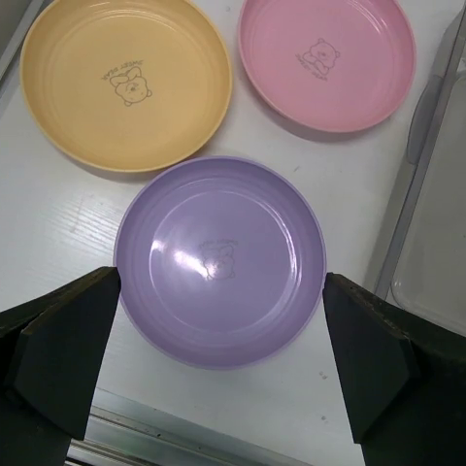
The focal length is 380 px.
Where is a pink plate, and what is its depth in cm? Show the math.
Location: (329, 62)
Opposite edges: (245, 66), (415, 66)
Span in the image = 415 - 245 = 170 px
Actual span ≈ 19.2 cm
Distance = focal length · actual span / span in the image = 380 · 19.2 / 170 = 42.9 cm
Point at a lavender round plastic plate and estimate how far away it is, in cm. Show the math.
Location: (219, 247)
Opposite edges: (202, 158), (239, 366)
Span in the image = √((239 - 202)² + (366 - 158)²) = 211 px
Actual span ≈ 19.8 cm
Distance = focal length · actual span / span in the image = 380 · 19.8 / 211 = 35.7 cm
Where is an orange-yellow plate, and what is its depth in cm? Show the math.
Location: (127, 78)
Opposite edges: (22, 85), (231, 85)
Span in the image = 231 - 22 = 209 px
Actual span ≈ 19.6 cm
Distance = focal length · actual span / span in the image = 380 · 19.6 / 209 = 35.6 cm
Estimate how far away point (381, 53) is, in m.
0.434
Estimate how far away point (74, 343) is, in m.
0.110
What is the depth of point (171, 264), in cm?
36.7
